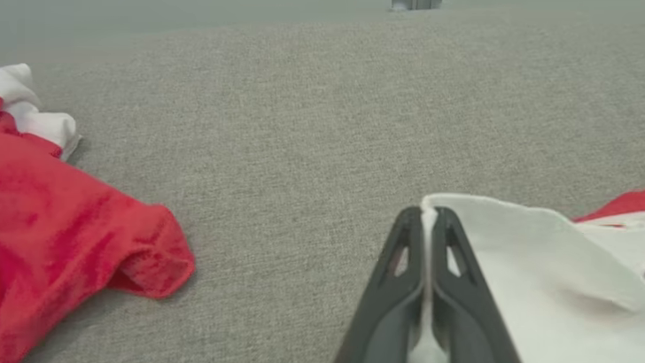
Give the depth of pixel column 257, row 299 relative to the camera. Give it in centimeters. No need to be exact. Write numbers in words.
Seventeen centimetres
Give me the depth of pixel column 436, row 149. Give it in centimeters. No need to be exact. Write numbers in words.
Twenty-two centimetres
Give me the depth of pixel column 332, row 173. Give it in centimeters. No need to be exact. Write numbers in words.
Twenty-one centimetres
